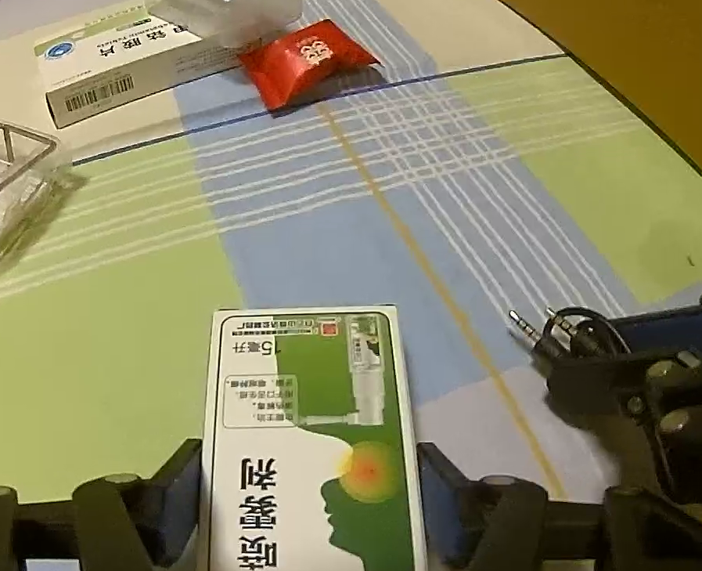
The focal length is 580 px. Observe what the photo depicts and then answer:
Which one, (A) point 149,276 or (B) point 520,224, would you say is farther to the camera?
(B) point 520,224

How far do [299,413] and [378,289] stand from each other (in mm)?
79

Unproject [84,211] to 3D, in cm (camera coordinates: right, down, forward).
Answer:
(-11.9, -3.4, 24.1)

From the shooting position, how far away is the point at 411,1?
0.368 meters

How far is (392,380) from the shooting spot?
160mm

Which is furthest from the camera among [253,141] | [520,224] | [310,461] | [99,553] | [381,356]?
[253,141]

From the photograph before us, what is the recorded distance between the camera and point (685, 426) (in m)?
0.107

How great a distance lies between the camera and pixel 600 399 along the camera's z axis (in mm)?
161

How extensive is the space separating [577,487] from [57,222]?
234mm

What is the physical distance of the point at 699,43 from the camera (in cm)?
23.9

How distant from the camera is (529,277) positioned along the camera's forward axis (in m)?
0.226

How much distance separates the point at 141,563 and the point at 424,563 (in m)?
0.076

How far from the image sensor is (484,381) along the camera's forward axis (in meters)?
0.196

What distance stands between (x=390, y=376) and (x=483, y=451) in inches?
1.84

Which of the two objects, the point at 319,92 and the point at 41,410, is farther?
the point at 319,92

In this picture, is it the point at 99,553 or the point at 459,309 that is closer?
the point at 99,553

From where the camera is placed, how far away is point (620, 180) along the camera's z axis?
10.54 inches

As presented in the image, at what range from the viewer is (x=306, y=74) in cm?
28.2

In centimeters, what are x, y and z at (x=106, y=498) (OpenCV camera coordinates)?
(-4.2, 3.7, 9.0)

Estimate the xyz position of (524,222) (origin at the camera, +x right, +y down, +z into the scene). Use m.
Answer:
(0.075, -0.027, 0.245)

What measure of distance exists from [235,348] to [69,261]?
0.107m

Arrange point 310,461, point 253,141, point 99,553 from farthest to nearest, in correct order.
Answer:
point 253,141 > point 310,461 > point 99,553

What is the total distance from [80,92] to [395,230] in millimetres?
177
